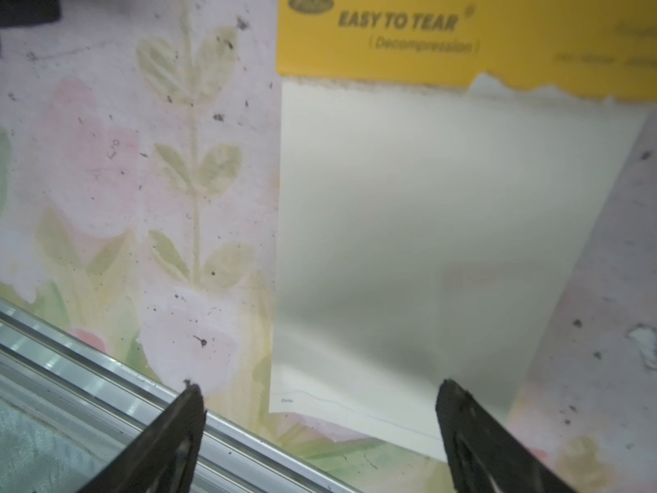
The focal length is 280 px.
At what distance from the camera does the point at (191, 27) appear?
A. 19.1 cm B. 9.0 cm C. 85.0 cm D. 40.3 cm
B
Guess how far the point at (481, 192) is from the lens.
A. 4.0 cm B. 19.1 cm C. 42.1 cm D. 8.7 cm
D
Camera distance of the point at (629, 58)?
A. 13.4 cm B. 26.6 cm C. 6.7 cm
C
